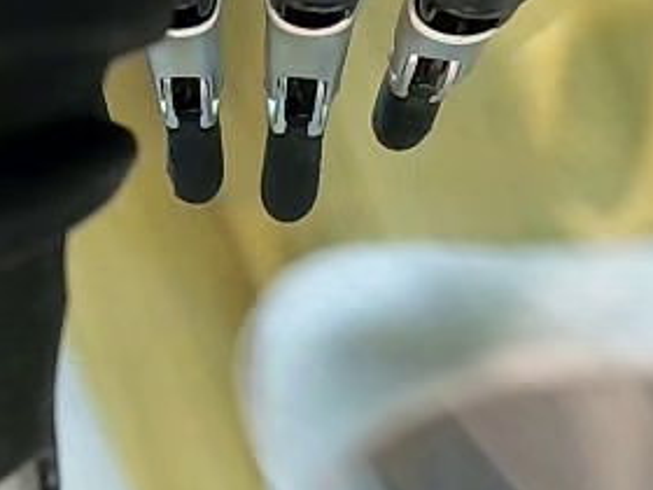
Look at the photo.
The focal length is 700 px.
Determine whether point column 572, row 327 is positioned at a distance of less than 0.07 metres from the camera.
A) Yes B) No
B
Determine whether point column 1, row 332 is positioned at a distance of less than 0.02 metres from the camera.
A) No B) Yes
A
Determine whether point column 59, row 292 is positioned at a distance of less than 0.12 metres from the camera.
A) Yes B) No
A
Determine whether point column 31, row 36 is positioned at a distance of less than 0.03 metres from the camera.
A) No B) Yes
A
